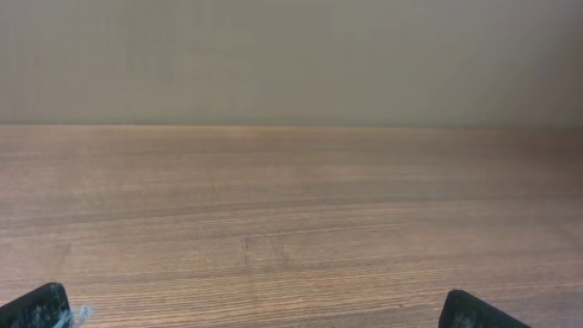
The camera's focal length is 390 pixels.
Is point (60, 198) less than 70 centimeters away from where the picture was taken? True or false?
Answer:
true
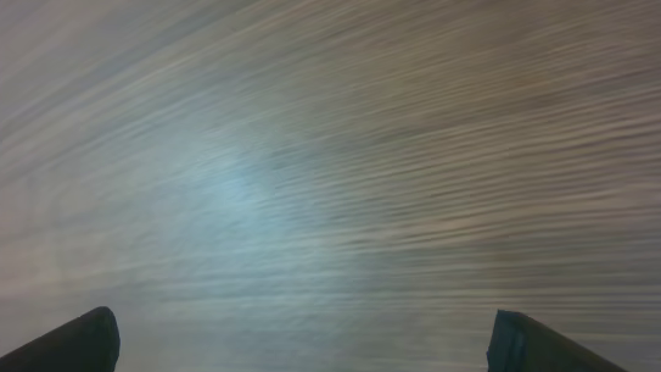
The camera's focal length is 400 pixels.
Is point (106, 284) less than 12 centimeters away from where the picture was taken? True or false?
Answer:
false
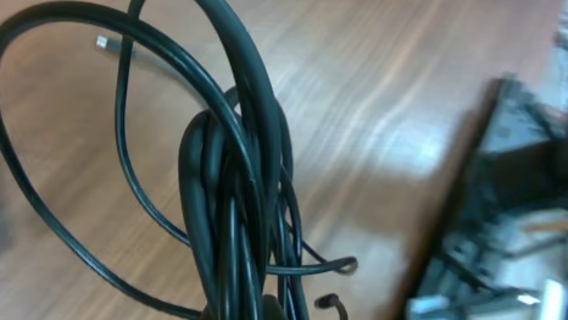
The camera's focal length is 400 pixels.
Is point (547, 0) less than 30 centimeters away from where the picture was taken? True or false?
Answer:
false
